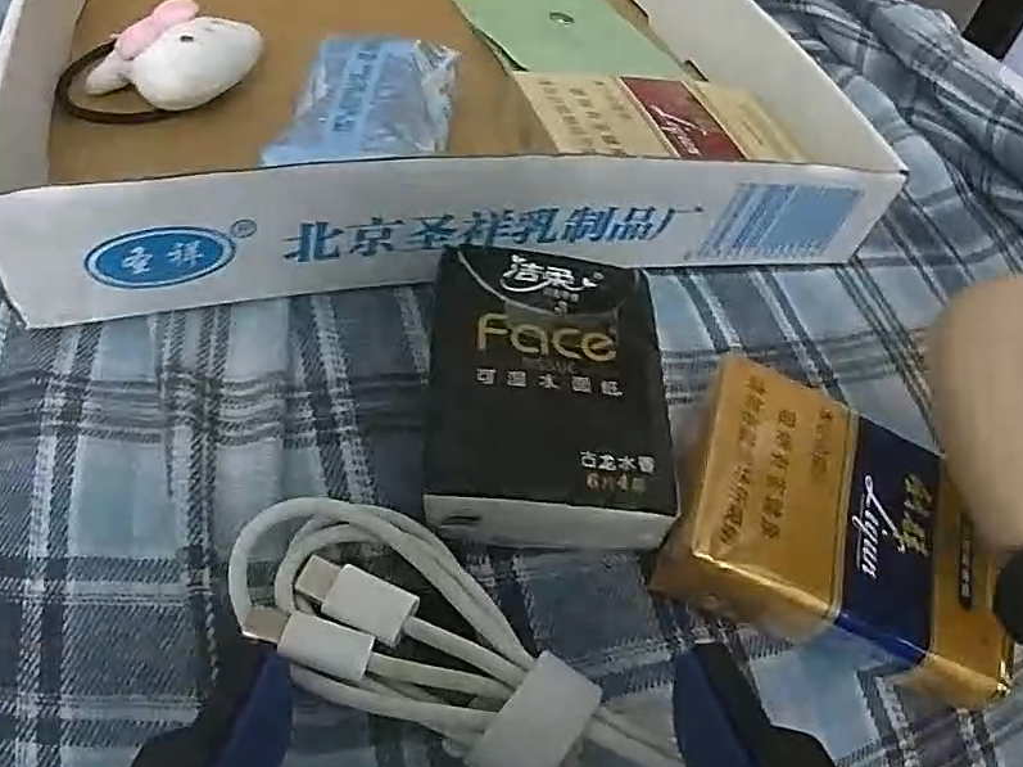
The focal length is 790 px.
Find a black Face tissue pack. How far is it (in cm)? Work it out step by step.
Pixel: (550, 449)
Opposite edges: (429, 392), (664, 406)
Size in pixels = √((664 - 429)² + (406 - 392)²) = 235 px
Real size ≈ 4.7 cm
Depth = focal length · real size / size in pixels = 790 · 4.7 / 235 = 15.8 cm
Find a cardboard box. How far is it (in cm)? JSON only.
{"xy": [100, 222], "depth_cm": 13.6}
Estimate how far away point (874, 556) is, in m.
0.147
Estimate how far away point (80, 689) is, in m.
0.123
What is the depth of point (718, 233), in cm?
19.8
